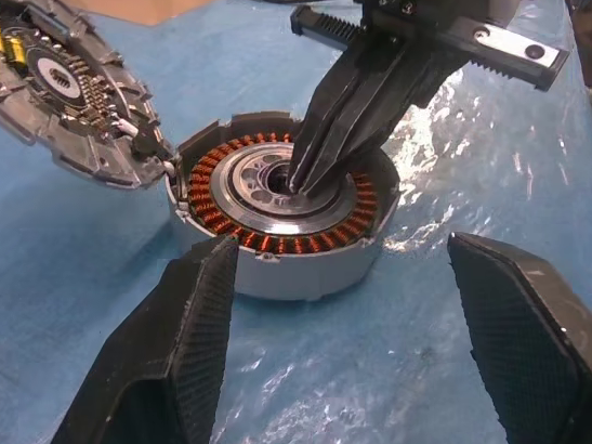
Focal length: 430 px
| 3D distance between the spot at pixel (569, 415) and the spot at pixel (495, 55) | 12 cm |
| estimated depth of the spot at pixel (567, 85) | 34 cm |
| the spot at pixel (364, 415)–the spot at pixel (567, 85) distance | 33 cm |
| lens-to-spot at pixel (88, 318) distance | 15 cm |
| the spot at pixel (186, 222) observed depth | 15 cm |
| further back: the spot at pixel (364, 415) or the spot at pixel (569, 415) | the spot at pixel (364, 415) |
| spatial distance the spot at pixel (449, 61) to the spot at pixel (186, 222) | 11 cm |
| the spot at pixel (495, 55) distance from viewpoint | 14 cm |
